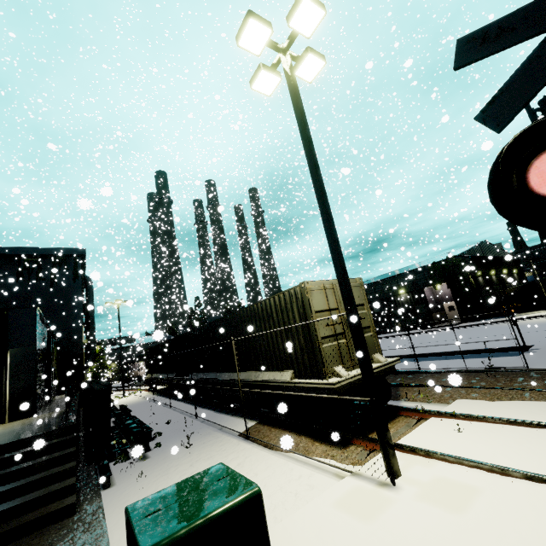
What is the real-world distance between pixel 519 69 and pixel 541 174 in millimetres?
1027

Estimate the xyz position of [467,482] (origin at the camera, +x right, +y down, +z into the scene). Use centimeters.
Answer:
(307, 330, 430)

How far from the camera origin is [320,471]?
5.82 metres

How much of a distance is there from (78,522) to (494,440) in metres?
8.52

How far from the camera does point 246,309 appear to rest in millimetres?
10547

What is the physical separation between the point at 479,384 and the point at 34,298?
34.4m

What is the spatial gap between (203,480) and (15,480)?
20.6 feet

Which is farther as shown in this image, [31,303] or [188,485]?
[31,303]

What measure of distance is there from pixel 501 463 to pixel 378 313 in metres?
39.2

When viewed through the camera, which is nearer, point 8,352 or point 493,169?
point 493,169

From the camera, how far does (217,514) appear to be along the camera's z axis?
3064mm

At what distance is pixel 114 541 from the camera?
4867 millimetres

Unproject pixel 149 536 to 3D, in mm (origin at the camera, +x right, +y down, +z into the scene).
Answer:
(-1289, 2753, 2855)

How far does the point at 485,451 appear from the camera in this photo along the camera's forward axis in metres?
5.05

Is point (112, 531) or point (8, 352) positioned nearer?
point (112, 531)

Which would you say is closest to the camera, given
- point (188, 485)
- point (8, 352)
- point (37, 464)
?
point (188, 485)

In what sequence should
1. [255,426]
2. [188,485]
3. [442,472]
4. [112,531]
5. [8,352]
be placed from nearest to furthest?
[188,485] < [442,472] < [112,531] < [255,426] < [8,352]

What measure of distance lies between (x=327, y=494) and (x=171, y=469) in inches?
193

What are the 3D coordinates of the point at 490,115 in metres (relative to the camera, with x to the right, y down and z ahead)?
(1.83, -1.33, 2.30)

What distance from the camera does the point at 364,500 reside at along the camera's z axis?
438cm

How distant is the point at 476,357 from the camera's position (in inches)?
596

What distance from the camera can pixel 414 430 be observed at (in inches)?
258

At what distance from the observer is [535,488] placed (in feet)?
12.8
